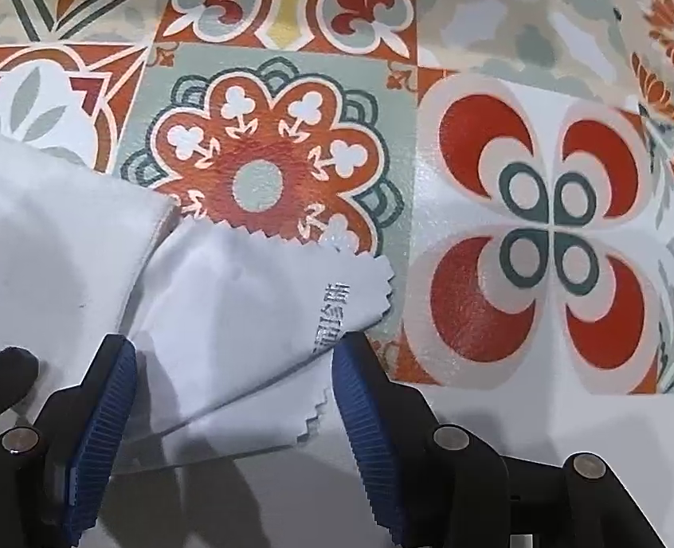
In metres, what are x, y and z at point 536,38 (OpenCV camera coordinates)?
(0.078, -0.082, 0.156)

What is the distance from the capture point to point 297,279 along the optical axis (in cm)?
13.3

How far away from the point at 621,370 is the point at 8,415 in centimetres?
18.5

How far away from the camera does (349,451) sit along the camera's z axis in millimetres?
126

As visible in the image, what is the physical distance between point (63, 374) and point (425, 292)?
10.4cm

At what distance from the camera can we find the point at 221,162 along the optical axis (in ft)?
0.458

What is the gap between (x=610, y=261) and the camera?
14.1cm

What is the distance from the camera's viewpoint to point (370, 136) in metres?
0.144

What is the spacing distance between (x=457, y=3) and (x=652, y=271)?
0.116m

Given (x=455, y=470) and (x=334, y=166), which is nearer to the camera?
(x=455, y=470)

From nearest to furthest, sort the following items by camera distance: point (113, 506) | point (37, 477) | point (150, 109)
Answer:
point (37, 477)
point (113, 506)
point (150, 109)

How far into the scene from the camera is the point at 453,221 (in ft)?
0.459

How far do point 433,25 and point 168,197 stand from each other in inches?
4.25

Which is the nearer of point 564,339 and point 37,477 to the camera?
point 37,477

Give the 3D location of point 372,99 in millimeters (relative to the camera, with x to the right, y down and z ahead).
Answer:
(12, -54, 146)

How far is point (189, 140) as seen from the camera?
0.460 feet

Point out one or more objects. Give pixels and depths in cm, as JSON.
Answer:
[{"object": "thin white cloth", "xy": [266, 321], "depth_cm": 13.0}, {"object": "patterned tile-print cloth", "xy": [545, 185], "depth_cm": 14.4}]

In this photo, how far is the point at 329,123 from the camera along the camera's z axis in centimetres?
14.3
